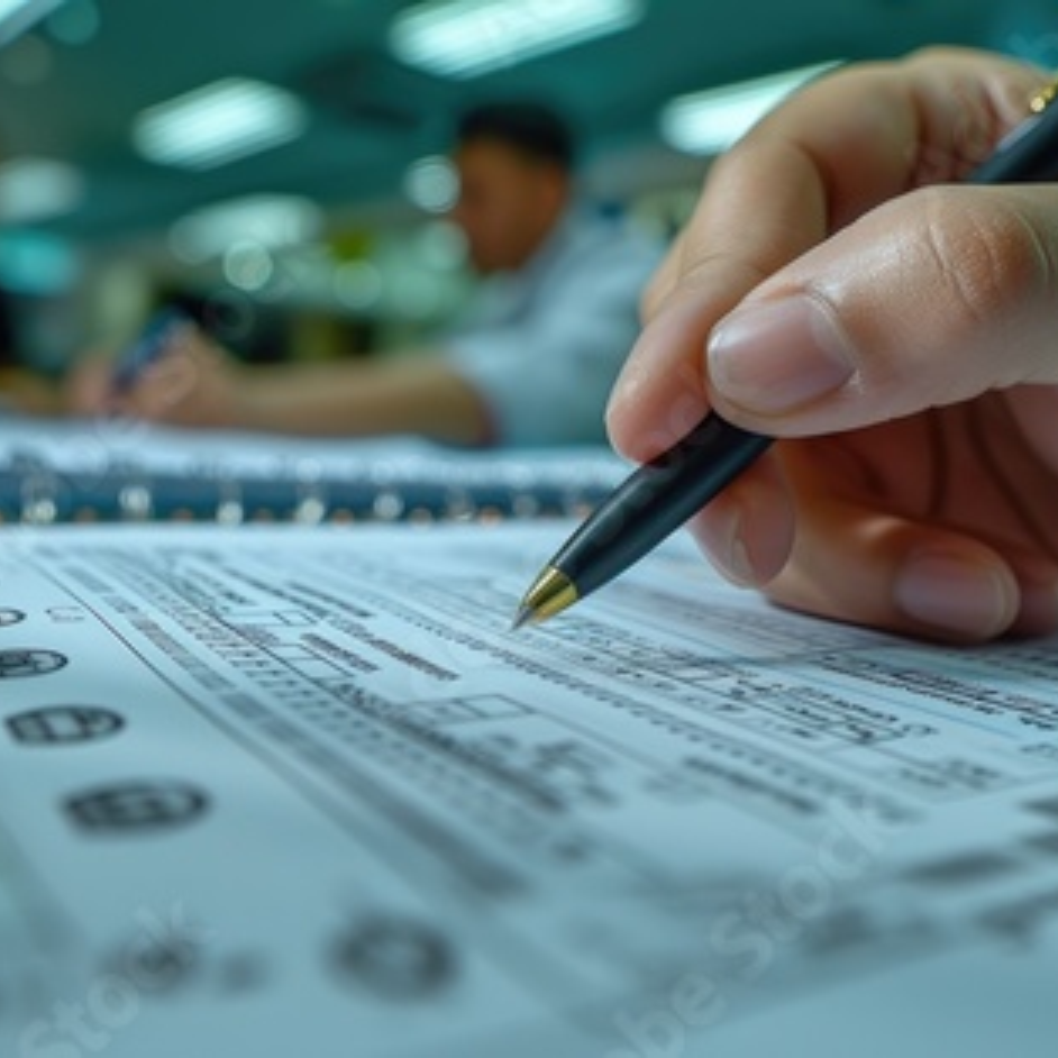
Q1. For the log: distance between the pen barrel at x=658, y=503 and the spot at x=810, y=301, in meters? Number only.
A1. 0.031

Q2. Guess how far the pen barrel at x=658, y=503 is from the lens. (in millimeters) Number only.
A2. 181

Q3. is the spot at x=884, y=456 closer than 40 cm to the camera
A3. yes

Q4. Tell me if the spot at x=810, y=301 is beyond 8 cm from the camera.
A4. yes

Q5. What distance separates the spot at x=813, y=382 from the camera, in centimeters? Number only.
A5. 17.2

